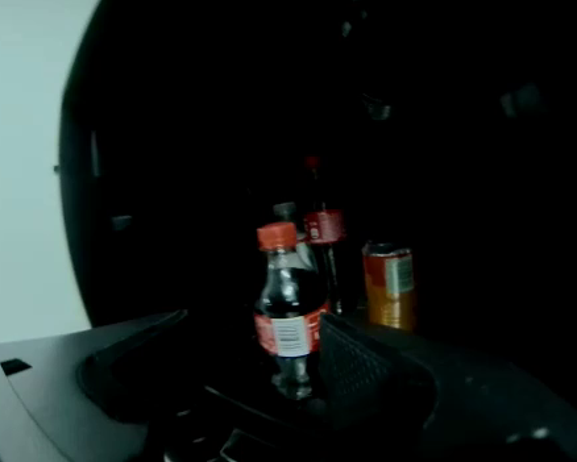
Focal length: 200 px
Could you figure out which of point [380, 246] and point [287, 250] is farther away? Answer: point [380, 246]
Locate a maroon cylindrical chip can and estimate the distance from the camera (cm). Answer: maroon cylindrical chip can not visible
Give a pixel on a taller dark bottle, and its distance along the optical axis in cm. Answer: [323, 231], 27.0 centimeters
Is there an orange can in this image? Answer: yes
